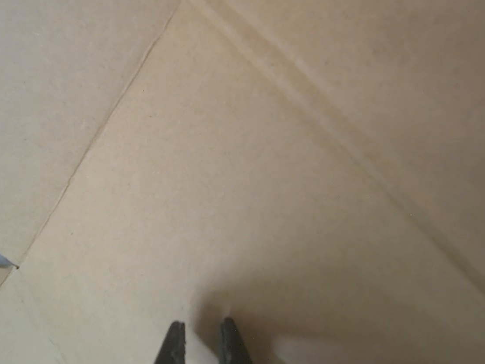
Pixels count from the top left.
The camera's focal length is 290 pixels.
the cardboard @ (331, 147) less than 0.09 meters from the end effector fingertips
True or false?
true
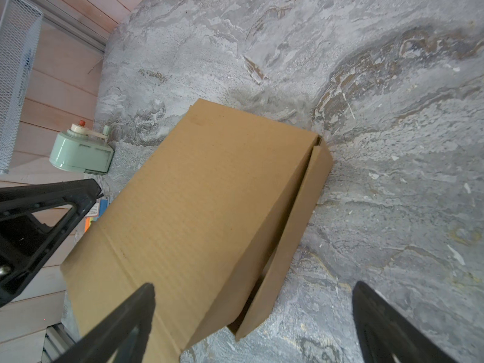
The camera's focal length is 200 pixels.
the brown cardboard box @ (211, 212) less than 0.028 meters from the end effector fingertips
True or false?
false
